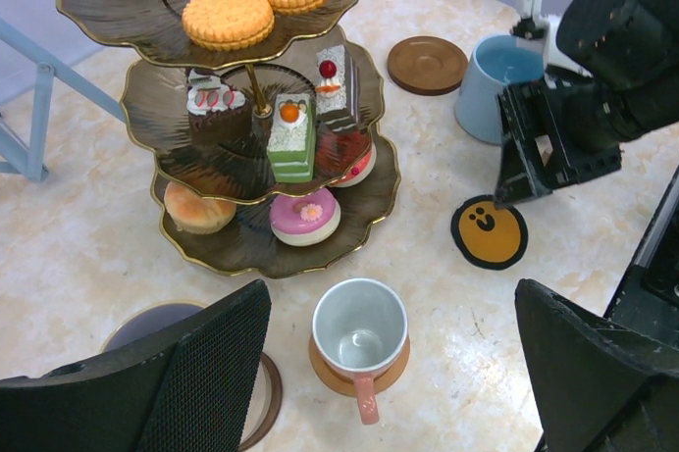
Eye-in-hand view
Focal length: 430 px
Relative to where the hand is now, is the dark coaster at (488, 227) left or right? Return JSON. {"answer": "right"}
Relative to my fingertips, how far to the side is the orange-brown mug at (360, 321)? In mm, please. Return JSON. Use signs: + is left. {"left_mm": 28}
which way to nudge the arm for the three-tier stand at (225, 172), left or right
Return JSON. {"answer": "left"}
